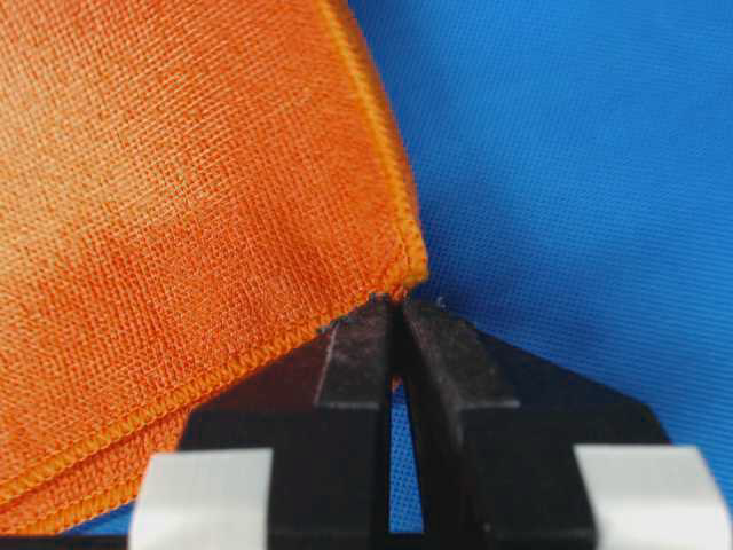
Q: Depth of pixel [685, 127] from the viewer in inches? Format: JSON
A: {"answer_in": 6.5}
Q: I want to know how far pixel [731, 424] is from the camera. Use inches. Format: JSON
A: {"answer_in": 5.9}
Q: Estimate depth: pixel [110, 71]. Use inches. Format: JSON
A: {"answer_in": 6.9}
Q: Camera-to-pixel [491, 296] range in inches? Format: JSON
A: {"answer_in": 6.3}
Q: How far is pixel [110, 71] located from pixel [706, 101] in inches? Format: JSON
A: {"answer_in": 5.4}
